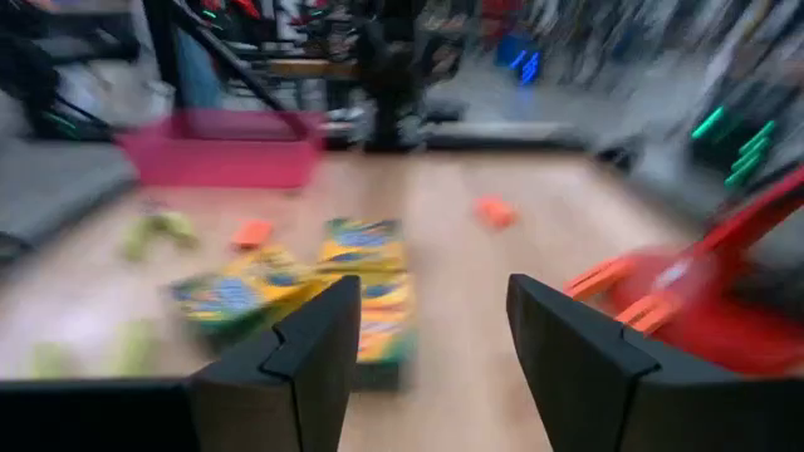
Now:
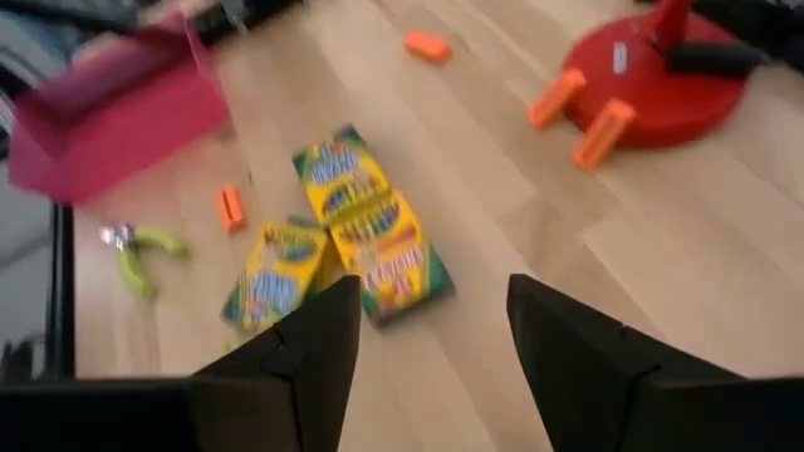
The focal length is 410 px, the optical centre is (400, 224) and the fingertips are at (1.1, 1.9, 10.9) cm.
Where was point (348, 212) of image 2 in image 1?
[350, 269]
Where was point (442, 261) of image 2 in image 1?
[417, 349]
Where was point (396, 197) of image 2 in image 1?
[405, 280]
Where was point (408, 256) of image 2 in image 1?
[384, 325]
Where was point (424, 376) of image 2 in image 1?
out of view
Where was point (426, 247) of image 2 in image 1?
[406, 328]
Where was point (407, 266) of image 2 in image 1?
[377, 330]
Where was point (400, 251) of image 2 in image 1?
[377, 317]
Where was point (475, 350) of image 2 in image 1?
out of view
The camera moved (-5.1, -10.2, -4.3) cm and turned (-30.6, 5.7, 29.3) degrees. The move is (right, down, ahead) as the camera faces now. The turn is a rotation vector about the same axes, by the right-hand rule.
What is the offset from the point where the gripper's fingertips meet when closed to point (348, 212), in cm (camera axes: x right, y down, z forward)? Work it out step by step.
Match in image 1: (350, 269)
Lens distortion: small
Corrected for the turn = (350, 269) rotated by (30.6, -5.7, -29.3) degrees = (276, 81)
Shift in y = 81 − 212 = -131 px
Pixels from centre = 81 − 224 = -143 px
Depth = (focal length × move down − pixels from centre × move ahead) / shift = (410 × (-10.2) − (-143) × (-4.3)) / (-131) = (-4182 − 614.9) / (-131) = -4796.9 / (-131) = 36.6 cm
Right of the camera = (x − centre x) × depth / focal length = (348 − 400) × 36.6 / 410 = -4.6 cm
Down from the camera = (y − centre y) × depth / focal length = (212 − 224) × 36.6 / 410 = -1.1 cm
From the fingertips = (right, down, depth) − fingertips = (-4.6, -1.1, 36.6) − (1.1, 1.9, 10.9) = (-5.7, -3.0, 25.7) cm
Between the fingers? no
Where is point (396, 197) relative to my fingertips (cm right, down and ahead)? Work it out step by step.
Match in image 1: (405, 280)
Lens distortion: small
Corrected for the turn = (405, 280) rotated by (30.6, -5.7, -29.3) degrees = (334, 62)
Shift in y = 62 − 197 = -135 px
Pixels from centre = 62 − 224 = -162 px
Depth = (focal length × move down − pixels from centre × move ahead) / shift = (410 × (-10.2) − (-162) × (-4.3)) / (-135) = (-4182 − 696.6) / (-135) = -4878.6 / (-135) = 36.1 cm
Right of the camera = (x − centre x) × depth / focal length = (396 − 400) × 36.1 / 410 = -0.4 cm
Down from the camera = (y − centre y) × depth / focal length = (197 − 224) × 36.1 / 410 = -2.4 cm
From the fingertips = (right, down, depth) − fingertips = (-0.4, -2.4, 36.1) − (1.1, 1.9, 10.9) = (-1.5, -4.3, 25.2) cm
Between the fingers? no
